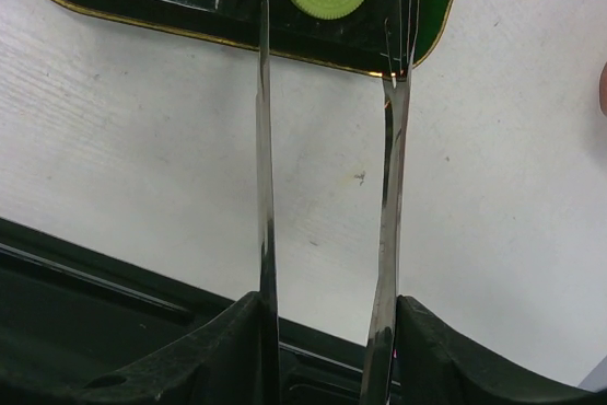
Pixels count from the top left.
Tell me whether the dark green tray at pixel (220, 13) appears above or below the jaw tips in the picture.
above
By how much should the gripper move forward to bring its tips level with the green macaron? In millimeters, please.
127
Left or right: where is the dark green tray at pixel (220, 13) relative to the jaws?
left
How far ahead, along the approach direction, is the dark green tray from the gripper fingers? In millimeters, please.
117
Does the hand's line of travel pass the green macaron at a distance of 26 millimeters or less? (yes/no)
no
